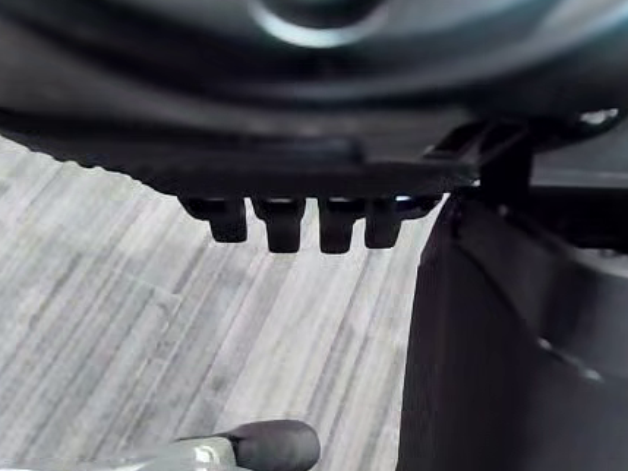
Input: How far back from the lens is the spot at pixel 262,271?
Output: 23.5 inches.
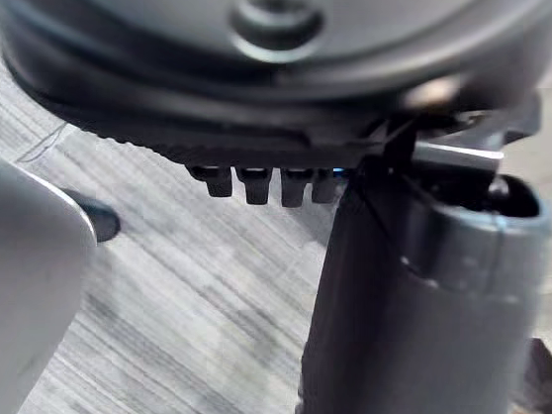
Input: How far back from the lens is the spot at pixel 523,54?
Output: 1.6 inches.
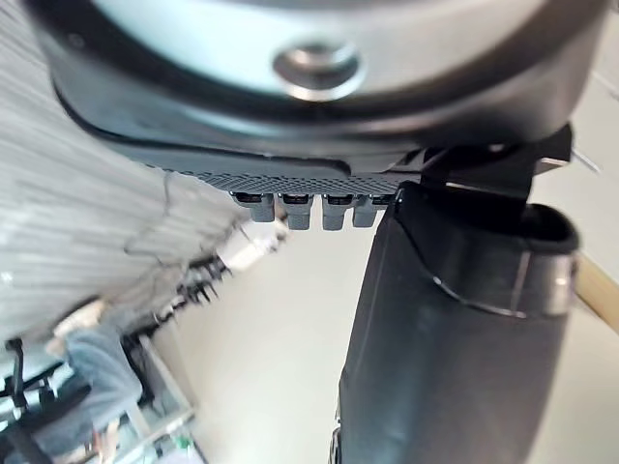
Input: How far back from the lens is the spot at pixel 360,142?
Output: 2.0 inches.
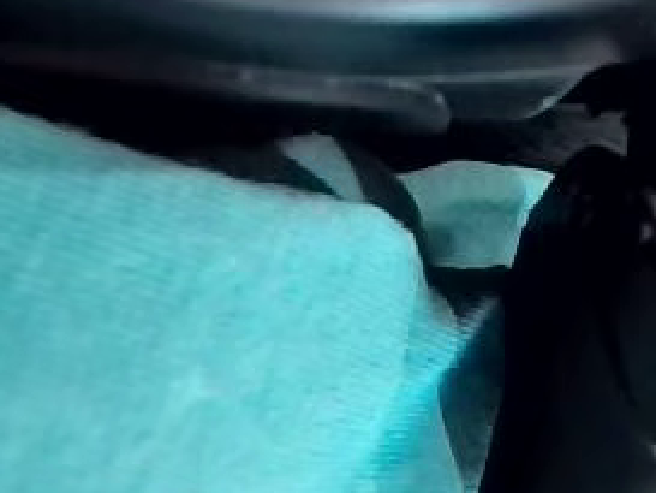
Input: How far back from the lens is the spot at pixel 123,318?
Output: 2.2 inches.
